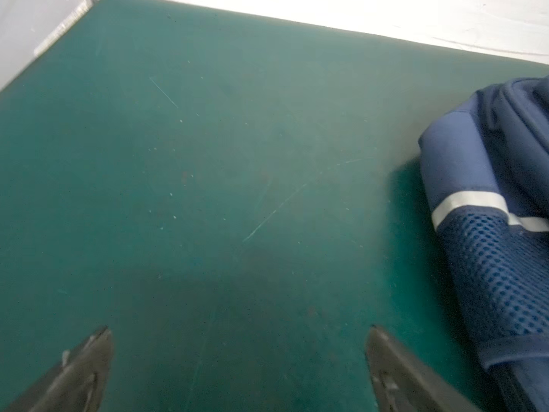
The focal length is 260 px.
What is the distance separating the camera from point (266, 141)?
22.0 cm

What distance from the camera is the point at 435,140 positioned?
19.5 centimetres

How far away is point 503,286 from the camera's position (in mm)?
137

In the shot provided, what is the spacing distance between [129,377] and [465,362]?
0.180 meters

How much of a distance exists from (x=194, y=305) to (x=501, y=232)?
0.168 metres

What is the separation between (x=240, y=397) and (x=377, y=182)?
16.9 centimetres

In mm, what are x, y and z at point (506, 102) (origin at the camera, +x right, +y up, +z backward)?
(154, 65, -194)

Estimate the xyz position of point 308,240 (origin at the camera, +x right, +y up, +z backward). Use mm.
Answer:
(21, -22, -179)

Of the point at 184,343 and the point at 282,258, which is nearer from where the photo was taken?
the point at 184,343

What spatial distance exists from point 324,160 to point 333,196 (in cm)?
3.3

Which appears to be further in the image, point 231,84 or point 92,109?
point 231,84

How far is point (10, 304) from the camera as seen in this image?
124mm

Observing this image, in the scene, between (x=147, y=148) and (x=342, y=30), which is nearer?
(x=147, y=148)

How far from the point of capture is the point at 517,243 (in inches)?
5.98

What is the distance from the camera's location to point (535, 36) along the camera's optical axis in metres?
0.367

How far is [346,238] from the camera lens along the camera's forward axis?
0.608ft

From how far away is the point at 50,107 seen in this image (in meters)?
0.202

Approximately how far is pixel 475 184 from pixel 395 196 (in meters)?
0.051

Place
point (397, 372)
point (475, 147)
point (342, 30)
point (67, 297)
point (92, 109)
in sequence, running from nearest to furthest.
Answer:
1. point (397, 372)
2. point (67, 297)
3. point (475, 147)
4. point (92, 109)
5. point (342, 30)

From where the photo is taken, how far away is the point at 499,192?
0.171m

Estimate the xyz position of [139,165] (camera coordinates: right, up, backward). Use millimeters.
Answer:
(-105, 29, -185)

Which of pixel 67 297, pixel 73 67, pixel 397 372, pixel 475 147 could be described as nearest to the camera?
pixel 397 372

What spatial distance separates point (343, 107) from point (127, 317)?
24.6cm
